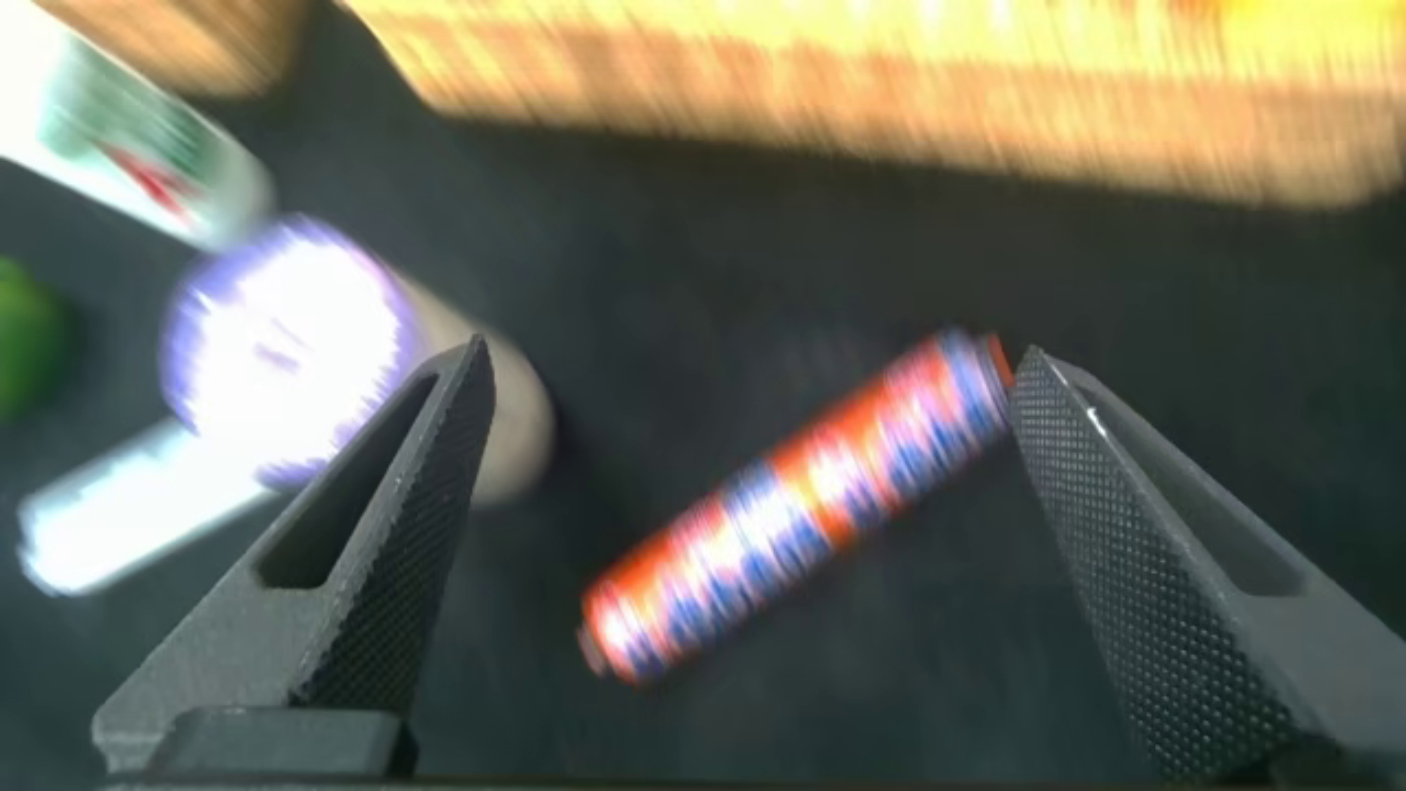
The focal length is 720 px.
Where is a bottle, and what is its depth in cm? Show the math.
Location: (99, 130)
Opposite edges: (79, 191), (151, 83)
Apparent size = sqrt((151 - 79)^2 + (191 - 83)^2) = 130 px
Real size ≈ 5.0 cm
Depth = focal length * real size / apparent size = 720 * 5.0 / 130 = 27.7 cm
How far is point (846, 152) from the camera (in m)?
0.278
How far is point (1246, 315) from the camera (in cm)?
24.1
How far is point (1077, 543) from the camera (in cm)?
10.4
